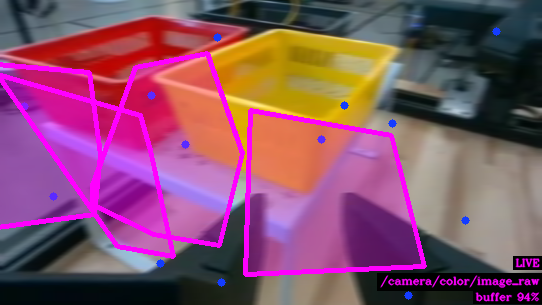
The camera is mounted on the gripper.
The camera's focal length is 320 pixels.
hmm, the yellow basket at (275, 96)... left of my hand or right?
left
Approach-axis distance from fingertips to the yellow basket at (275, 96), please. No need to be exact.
0.20 meters
